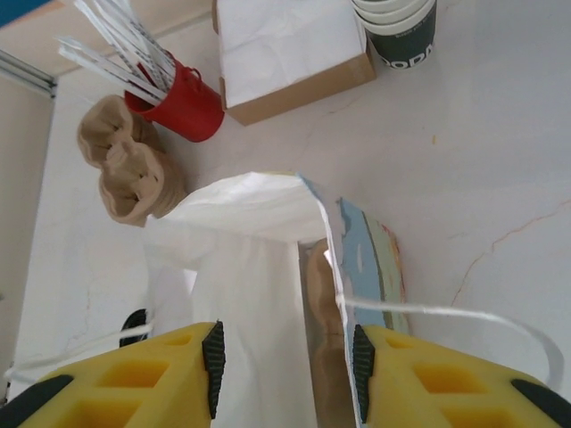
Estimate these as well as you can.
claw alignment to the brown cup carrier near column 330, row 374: Right by 4.7cm, down by 25.3cm.
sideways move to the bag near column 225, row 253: Left by 5.5cm.
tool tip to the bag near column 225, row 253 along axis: 19.1cm.
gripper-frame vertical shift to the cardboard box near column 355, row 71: Up by 3.5cm.
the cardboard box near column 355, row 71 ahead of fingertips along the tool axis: 40.6cm.
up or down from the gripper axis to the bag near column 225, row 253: Down.
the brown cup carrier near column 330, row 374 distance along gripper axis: 19.1cm.
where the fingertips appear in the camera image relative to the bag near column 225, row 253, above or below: Below.
